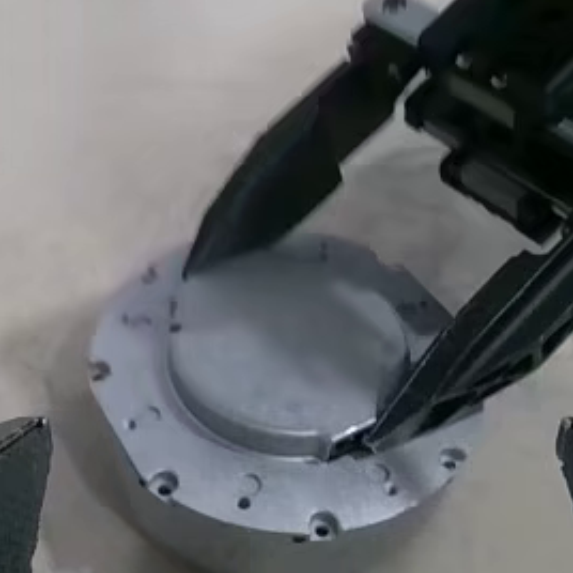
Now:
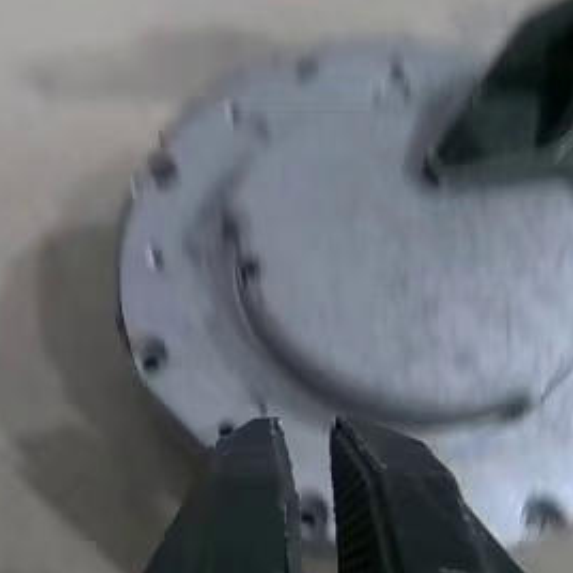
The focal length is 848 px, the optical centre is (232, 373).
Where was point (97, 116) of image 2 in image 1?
[33, 271]
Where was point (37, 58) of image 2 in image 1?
out of view
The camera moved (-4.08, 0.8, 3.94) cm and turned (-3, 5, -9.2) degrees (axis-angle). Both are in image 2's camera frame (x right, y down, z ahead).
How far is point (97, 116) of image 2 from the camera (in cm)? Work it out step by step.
Match in image 1: (33, 271)
Lens distortion: small
With the camera's turn undone = (33, 271) rotated by (3, -5, 9.2) degrees = (-25, 185)
Disparity in x = -25 − 97 = -122 px
Pixels from centre = -25 − 232 = -257 px
Depth = (focal length × move right − pixels from centre × move ahead) ÷ disparity = (848 × (-4.08) − (-257) × 3.94) ÷ (-122) = (-3459.84 − (-1012.58)) ÷ (-122) = -2447.26 ÷ (-122) = 20.1 cm
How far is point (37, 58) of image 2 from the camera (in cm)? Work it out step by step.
Match in image 1: out of view, so can't triangulate
Depth by eye ≈ 20.9 cm
